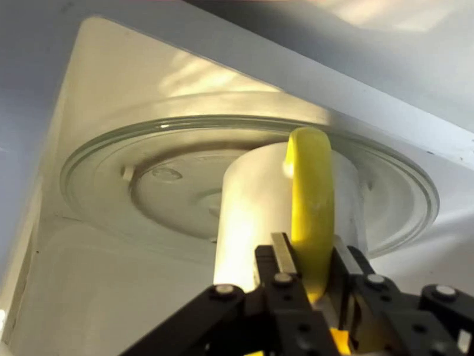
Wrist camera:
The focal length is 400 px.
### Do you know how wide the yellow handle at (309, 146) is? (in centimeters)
~1.6 centimeters

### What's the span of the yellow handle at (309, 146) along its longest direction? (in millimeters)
~72 millimeters

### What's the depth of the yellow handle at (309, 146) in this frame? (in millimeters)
~168 millimeters

